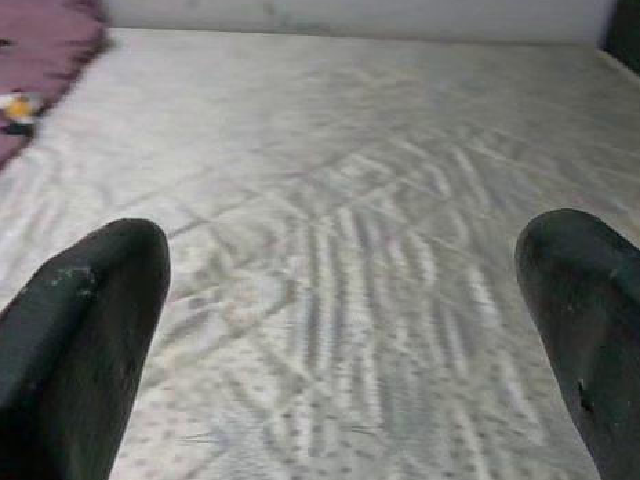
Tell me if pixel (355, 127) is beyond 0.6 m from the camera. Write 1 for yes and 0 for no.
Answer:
1
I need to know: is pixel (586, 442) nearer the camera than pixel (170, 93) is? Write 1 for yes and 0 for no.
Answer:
1
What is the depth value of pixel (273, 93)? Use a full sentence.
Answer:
The camera is separated from pixel (273, 93) by 1.04 m.
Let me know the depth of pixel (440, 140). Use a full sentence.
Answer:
The camera sees pixel (440, 140) at a depth of 0.93 m.
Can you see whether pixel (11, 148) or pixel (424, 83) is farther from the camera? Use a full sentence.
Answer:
When pixel (11, 148) and pixel (424, 83) are compared by camera distance, the farther is pixel (424, 83).
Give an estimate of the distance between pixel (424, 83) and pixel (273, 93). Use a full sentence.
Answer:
The distance of pixel (424, 83) from pixel (273, 93) is about 0.31 m.
